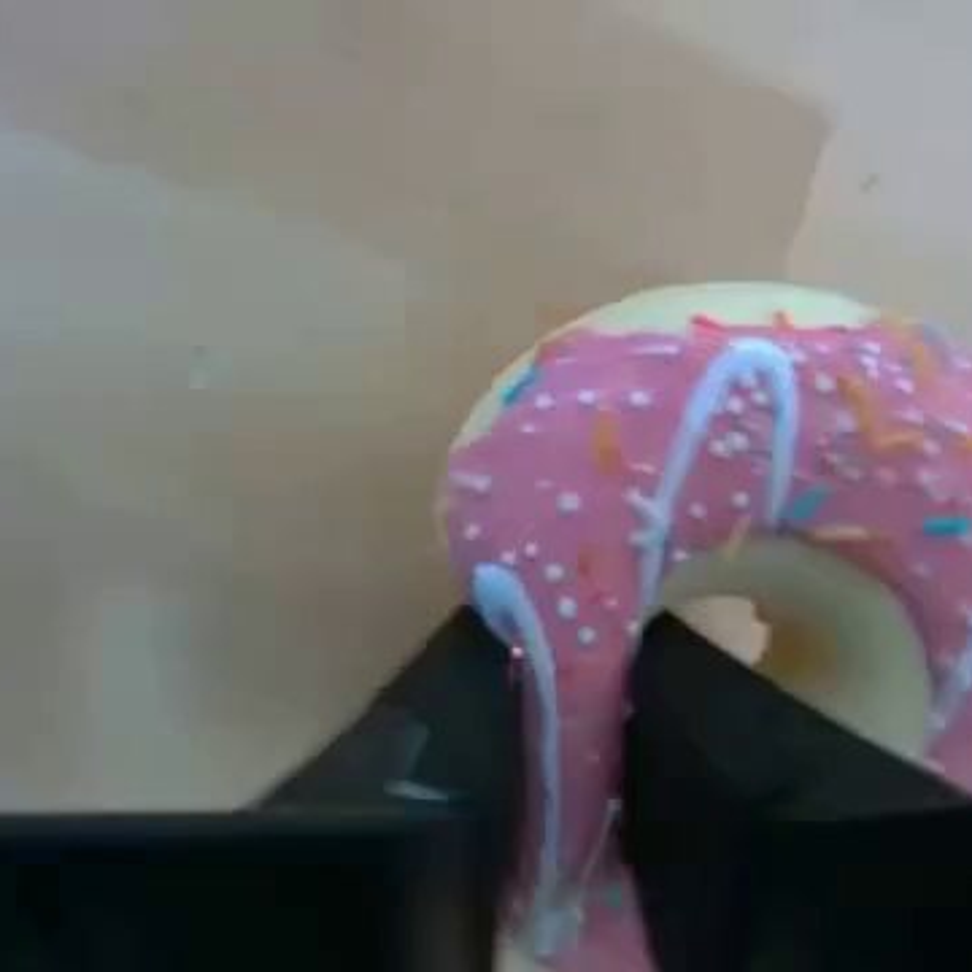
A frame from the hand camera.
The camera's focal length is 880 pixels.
Query: To center the gripper on the small donut, go left or right?
Result: That's right.
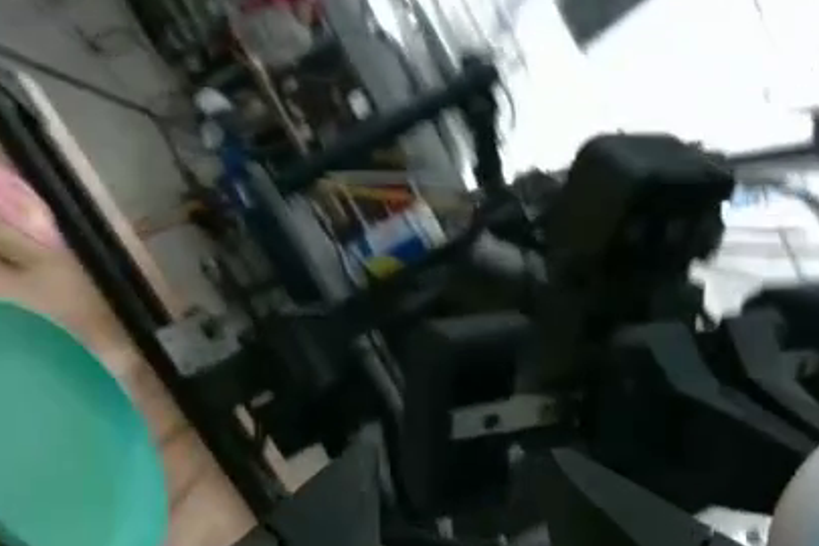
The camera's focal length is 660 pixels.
Query: To center the gripper on the light blue plate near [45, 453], go left or right?
Result: That's left.
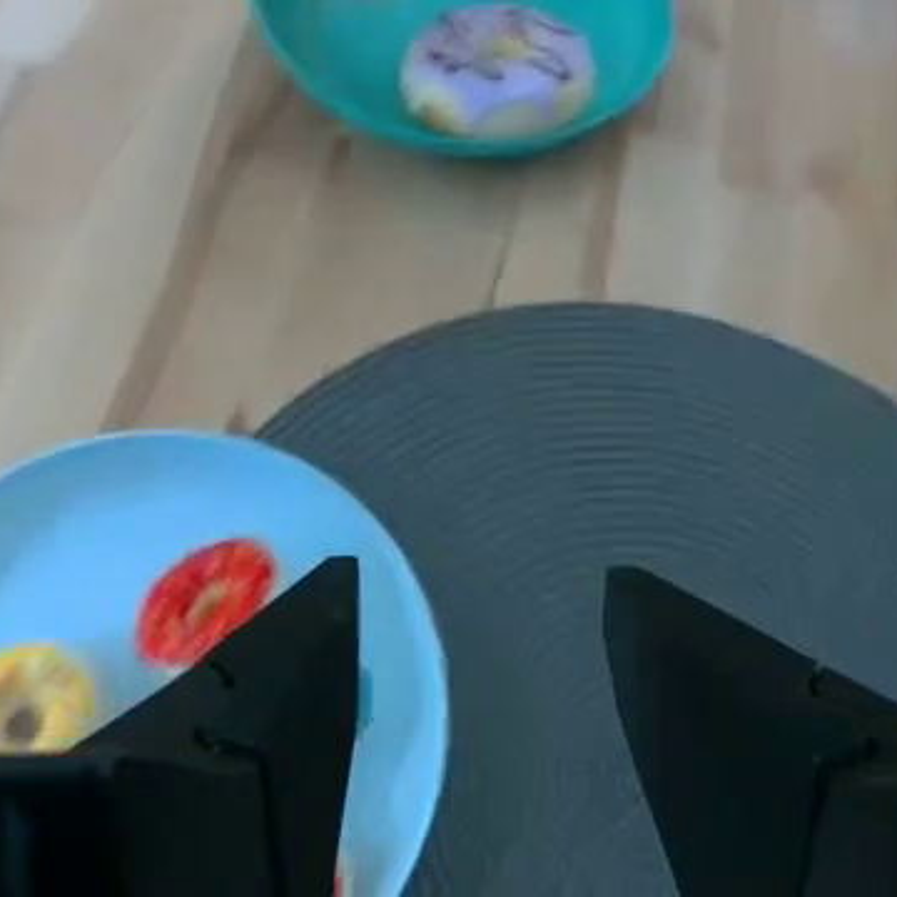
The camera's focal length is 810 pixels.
Query: To center the gripper on the large donut near [23, 701], go left or right?
Result: That's left.
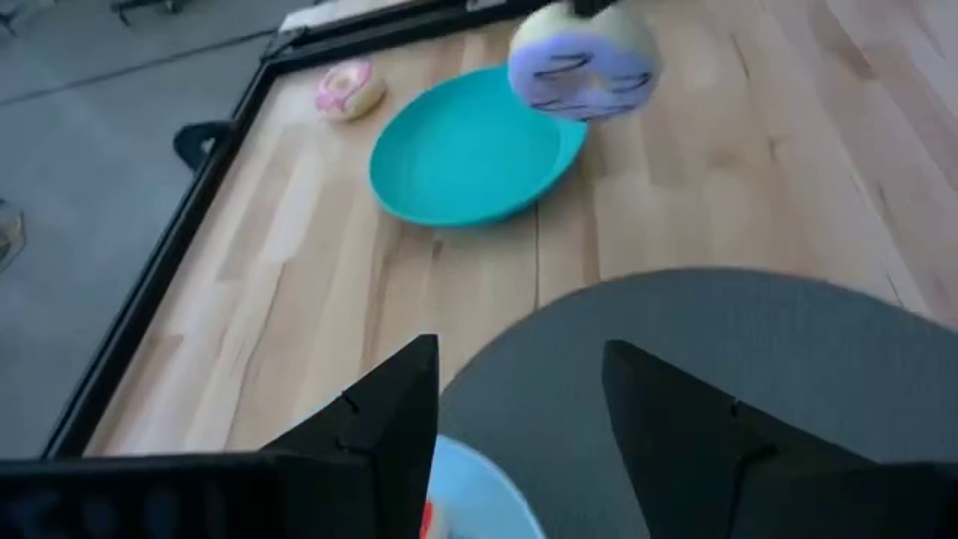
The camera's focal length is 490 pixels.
Query: To center the gripper on the donut near [584, 60], go left or right?
Result: That's right.
